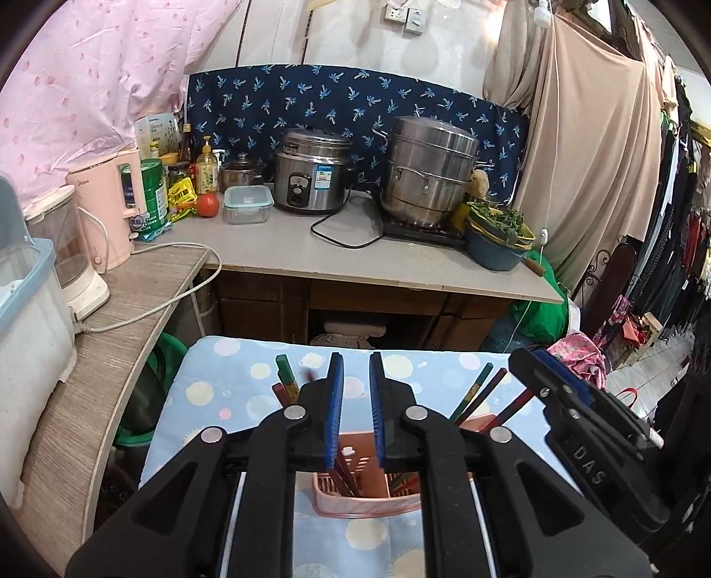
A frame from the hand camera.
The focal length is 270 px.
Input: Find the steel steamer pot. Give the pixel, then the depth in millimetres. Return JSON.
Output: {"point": [429, 174], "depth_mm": 692}
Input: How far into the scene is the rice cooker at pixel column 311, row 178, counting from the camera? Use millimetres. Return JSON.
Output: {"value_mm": 756}
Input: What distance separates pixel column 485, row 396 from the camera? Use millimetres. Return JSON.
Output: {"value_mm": 204}
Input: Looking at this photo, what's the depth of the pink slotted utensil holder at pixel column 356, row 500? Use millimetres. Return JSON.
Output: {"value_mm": 164}
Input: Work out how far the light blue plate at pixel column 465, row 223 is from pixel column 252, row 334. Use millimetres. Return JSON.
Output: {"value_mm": null}
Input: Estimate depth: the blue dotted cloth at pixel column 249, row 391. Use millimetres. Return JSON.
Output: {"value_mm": 373}
